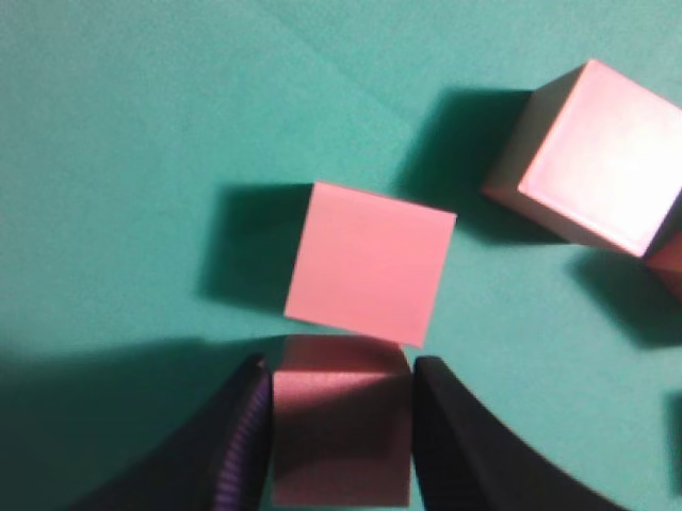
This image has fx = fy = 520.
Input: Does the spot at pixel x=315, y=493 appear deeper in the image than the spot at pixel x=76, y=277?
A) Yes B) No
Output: B)
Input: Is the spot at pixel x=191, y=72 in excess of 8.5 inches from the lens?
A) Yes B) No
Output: B)
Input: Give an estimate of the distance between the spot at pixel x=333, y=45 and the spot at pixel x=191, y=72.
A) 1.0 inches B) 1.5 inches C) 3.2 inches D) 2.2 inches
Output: B)
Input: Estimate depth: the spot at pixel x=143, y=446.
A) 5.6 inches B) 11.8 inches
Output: A)
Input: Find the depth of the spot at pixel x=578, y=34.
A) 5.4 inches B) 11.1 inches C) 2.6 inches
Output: A)
